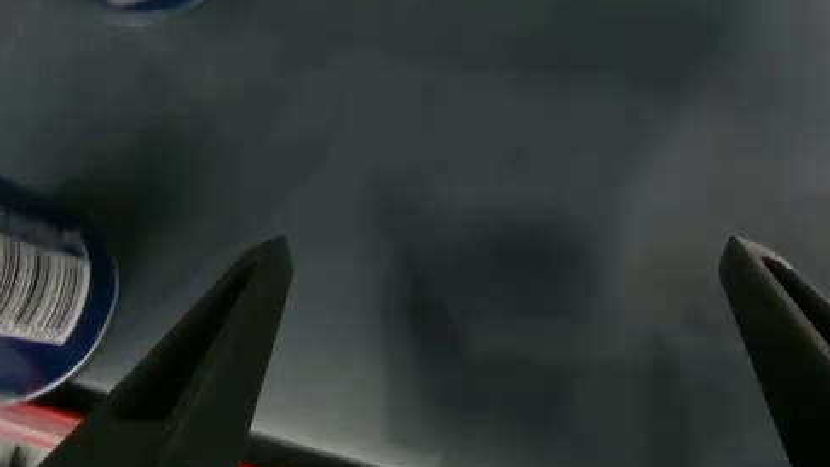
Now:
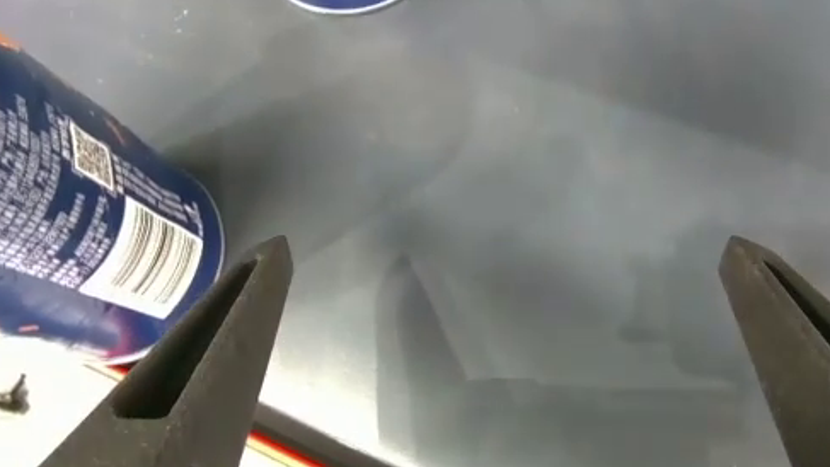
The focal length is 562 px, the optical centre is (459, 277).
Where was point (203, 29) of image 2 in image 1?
[72, 65]
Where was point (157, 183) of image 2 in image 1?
[23, 214]
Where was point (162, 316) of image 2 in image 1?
[60, 343]
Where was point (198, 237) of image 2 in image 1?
[83, 262]
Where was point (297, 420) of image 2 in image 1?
hidden
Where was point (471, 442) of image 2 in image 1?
[365, 409]
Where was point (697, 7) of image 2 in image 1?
out of view
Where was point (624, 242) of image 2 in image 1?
[490, 195]
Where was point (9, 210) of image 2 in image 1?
out of view
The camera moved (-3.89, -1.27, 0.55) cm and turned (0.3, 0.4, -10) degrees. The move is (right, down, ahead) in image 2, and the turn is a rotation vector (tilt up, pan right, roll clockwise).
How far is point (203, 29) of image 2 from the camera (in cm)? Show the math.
In image 1: (72, 65)
Lens distortion: small
Corrected for the turn = (72, 65) rotated by (-0.3, -0.4, 10) degrees = (110, 3)
Parallax in x = 110 - 203 = -93 px
Pixels from centre = 110 - 459 = -349 px
Depth = (focal length × move right - pixels from centre × move ahead) / parallax = (562 × (-3.89) - (-349) × 0.55) / (-93) = (-2186.18 - (-191.95)) / (-93) = -1994.23 / (-93) = 21.4 cm
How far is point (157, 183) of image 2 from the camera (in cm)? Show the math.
In image 1: (23, 214)
Lens distortion: small
Corrected for the turn = (23, 214) rotated by (-0.3, -0.4, 10) degrees = (35, 141)
Parallax in x = 35 - 157 = -122 px
Pixels from centre = 35 - 459 = -424 px
Depth = (focal length × move right - pixels from centre × move ahead) / parallax = (562 × (-3.89) - (-424) × 0.55) / (-122) = (-2186.18 - (-233.2)) / (-122) = -1952.98 / (-122) = 16.0 cm
